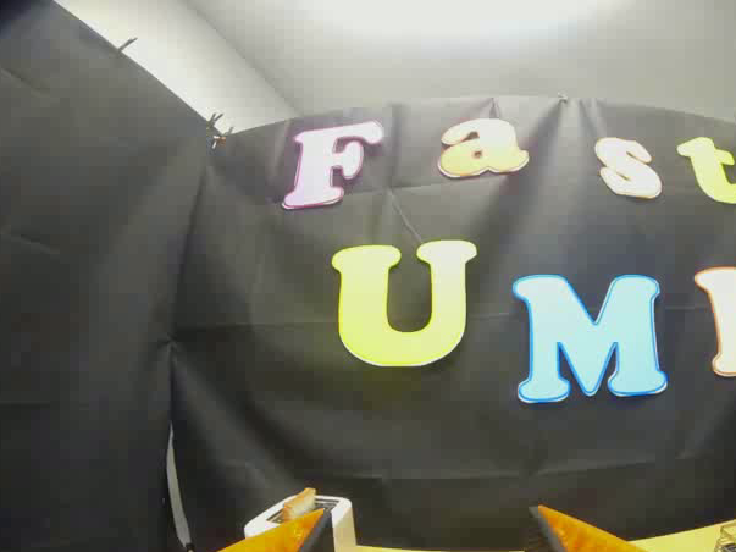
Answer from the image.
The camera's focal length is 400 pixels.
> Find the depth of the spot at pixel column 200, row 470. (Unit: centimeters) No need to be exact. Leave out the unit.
79
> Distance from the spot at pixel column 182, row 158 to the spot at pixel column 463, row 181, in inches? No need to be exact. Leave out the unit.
32
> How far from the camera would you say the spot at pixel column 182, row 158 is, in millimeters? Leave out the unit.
1065
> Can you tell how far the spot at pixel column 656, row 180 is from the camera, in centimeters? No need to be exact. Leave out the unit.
82
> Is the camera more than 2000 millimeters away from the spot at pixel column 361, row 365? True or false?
False.
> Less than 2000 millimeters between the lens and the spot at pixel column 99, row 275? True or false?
True.
